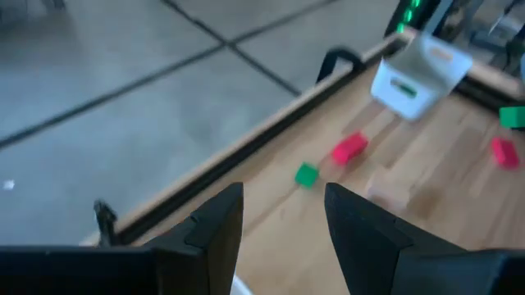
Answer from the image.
Question: How far is the red block @ <350, 147> from the end effector fingertips, in m?
Answer: 0.380 m

